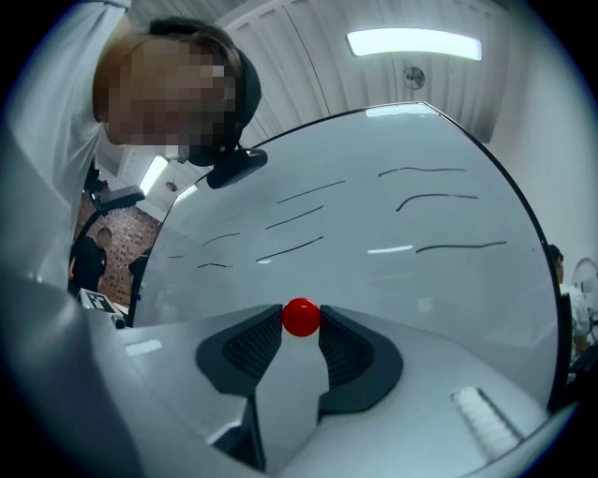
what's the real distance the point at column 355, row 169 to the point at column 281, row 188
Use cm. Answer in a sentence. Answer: distance from the point at column 355, row 169 to the point at column 281, row 188 is roughly 15.0 centimetres
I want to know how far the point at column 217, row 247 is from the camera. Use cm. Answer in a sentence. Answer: The depth of the point at column 217, row 247 is 27.4 centimetres.
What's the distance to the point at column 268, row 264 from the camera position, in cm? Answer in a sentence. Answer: The point at column 268, row 264 is at a depth of 20.6 centimetres.
